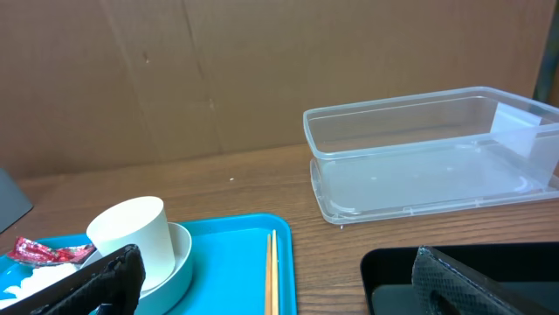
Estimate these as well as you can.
Assuming the fingertips can cover 400 millimeters in a straight line, is the small white cup near column 123, row 221 too far for them to reach? Answer yes or no.
=> No
Looking at this image, if the gripper moves 300 millimeters forward, will the fingertips stop short of the red wrapper near column 31, row 254? Answer yes or no.
=> No
So in this shot, is the black tray near column 521, row 265 right or left of the red wrapper near column 31, row 254?
=> right
Would a 50 millimeters advance of the gripper leave its fingertips short of the spot where they're even with the black tray near column 521, row 265? Answer yes or no.
=> Yes
